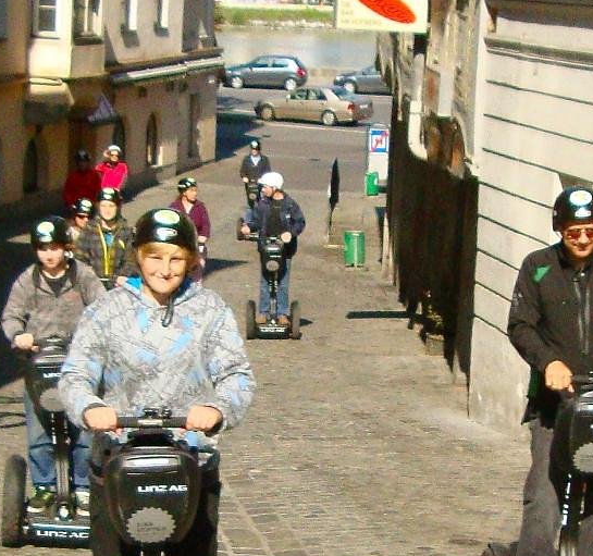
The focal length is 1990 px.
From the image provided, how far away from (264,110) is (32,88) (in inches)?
1348

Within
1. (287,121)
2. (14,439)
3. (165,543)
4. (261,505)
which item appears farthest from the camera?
(287,121)

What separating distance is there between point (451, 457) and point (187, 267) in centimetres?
889

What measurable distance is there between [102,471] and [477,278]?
1248 cm

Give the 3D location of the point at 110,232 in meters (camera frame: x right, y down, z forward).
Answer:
(-1.61, -0.39, 17.35)

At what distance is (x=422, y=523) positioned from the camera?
39.5 ft

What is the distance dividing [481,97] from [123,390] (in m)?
12.7

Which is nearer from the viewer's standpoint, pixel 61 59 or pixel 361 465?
pixel 361 465

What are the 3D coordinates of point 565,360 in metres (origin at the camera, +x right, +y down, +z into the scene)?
(1.13, 0.35, 8.34)

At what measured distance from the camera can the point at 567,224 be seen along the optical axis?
8.19 meters

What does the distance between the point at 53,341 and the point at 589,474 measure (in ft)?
13.5

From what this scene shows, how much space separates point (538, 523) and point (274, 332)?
52.9 ft

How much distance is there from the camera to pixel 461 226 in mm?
21726

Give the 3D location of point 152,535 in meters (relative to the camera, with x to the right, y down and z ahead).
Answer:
(-0.45, 0.80, 6.21)

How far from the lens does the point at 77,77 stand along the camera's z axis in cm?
4231

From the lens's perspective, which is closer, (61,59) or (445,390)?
(445,390)

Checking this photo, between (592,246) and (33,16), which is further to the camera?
(33,16)

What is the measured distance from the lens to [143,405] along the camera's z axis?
668 centimetres

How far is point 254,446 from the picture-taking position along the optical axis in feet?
51.1

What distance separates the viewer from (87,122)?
4401 centimetres

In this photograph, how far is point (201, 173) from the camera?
54854 mm

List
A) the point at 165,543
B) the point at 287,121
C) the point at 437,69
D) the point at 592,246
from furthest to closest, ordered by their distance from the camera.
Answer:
1. the point at 287,121
2. the point at 437,69
3. the point at 592,246
4. the point at 165,543

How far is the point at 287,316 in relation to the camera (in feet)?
80.8
